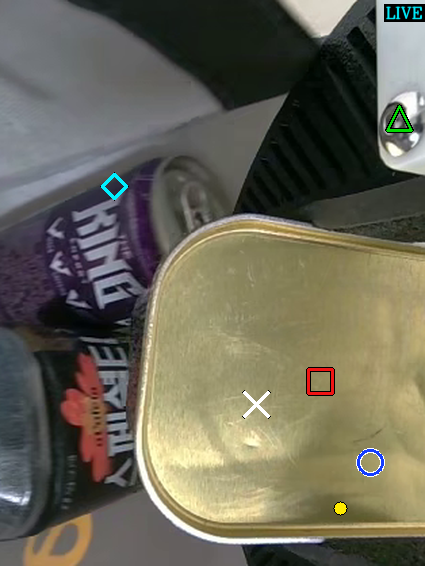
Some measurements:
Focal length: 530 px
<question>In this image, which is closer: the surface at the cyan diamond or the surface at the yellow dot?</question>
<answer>the surface at the yellow dot</answer>
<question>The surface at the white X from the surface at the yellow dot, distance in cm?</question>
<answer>2.5 centimeters</answer>
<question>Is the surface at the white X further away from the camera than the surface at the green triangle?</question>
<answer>yes</answer>
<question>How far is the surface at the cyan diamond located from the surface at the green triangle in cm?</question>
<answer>13.6 centimeters</answer>
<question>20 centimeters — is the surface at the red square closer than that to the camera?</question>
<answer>yes</answer>
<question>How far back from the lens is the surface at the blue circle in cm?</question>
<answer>9.5 centimeters</answer>
